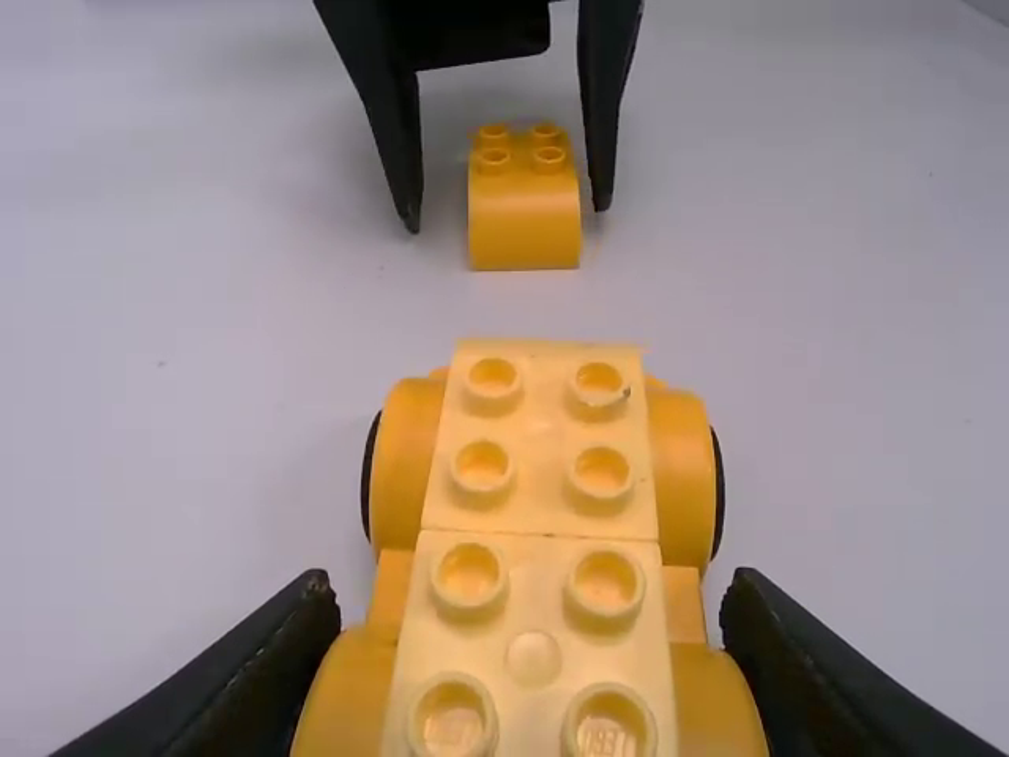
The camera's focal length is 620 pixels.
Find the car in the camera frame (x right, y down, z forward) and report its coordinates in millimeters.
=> (4, 10, 87)
